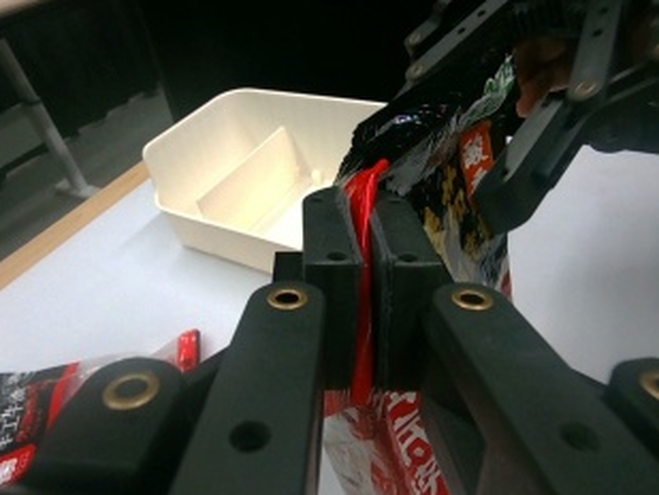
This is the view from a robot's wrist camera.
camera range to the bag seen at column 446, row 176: 148 mm
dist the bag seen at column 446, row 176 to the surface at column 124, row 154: 2150 mm
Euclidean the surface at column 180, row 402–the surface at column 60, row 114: 2499 mm
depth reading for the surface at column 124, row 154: 2038 mm
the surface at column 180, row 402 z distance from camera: 60 mm
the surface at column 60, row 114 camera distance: 2134 mm
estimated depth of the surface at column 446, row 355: 72 mm
